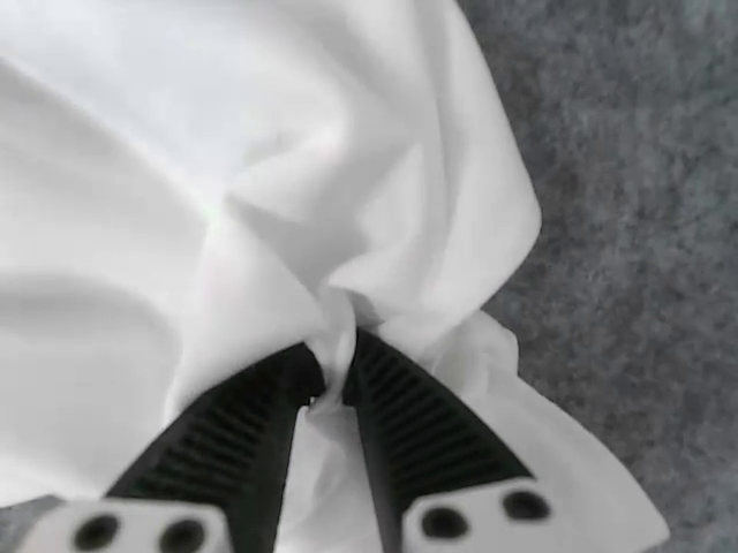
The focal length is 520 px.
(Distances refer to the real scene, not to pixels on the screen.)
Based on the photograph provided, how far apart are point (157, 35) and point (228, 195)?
0.109ft

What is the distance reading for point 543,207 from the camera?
0.377 feet

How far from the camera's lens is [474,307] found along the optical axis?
114 mm

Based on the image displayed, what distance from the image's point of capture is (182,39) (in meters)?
0.102

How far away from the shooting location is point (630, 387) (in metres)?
0.126

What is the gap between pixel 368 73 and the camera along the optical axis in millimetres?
102

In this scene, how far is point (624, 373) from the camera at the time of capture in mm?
125

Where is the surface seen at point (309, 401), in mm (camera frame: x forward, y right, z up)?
(121, -12, -30)

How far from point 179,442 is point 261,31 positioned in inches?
3.02

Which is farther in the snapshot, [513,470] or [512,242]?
[512,242]

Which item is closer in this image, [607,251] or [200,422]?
[200,422]

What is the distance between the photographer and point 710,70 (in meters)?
0.107

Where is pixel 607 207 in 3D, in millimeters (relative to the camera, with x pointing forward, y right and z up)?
(115, 53, 14)

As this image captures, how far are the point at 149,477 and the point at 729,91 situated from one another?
132mm

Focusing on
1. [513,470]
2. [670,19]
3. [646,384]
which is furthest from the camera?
[646,384]

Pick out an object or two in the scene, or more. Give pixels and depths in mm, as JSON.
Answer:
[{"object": "white shirt", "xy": [230, 174], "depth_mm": 111}]

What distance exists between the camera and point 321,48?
0.101 m

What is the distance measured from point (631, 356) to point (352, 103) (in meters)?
0.087
